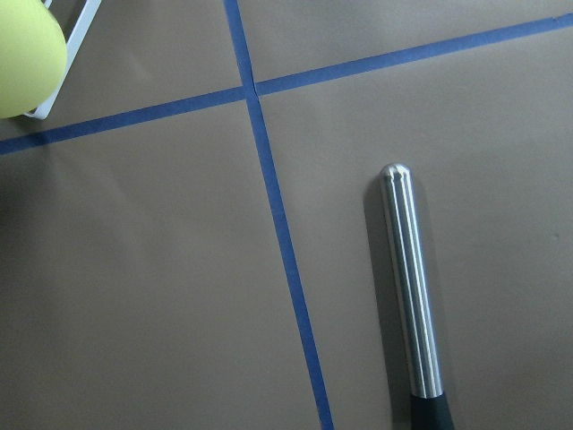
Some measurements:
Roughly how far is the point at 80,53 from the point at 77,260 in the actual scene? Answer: It comes to 154 mm.
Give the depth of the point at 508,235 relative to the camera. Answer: Roughly 324 mm.
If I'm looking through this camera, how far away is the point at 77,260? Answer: Somewhere near 317 mm.
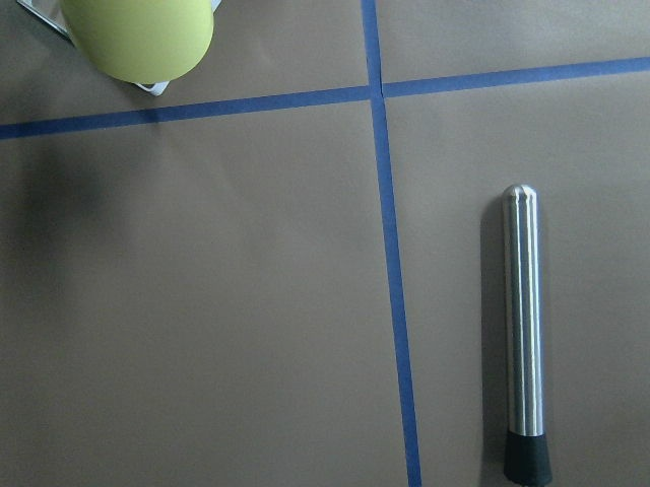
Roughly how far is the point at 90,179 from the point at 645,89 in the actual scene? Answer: It comes to 401 mm.
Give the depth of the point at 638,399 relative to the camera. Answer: Roughly 349 mm.
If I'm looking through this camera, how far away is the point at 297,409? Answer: Somewhere near 348 mm.
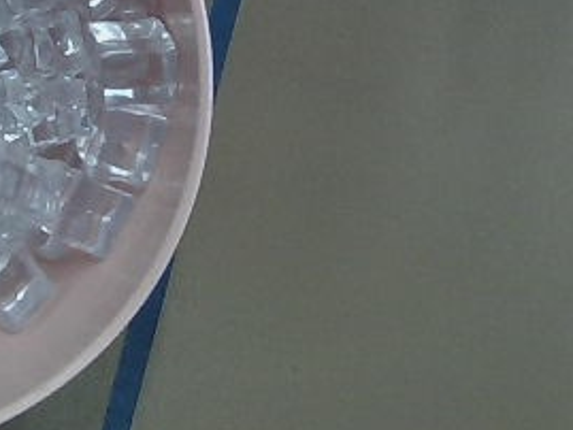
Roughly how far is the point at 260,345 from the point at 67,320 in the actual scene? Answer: It comes to 93 mm.
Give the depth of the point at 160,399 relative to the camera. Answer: Roughly 365 mm.
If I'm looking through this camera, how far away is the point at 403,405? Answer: Somewhere near 372 mm.
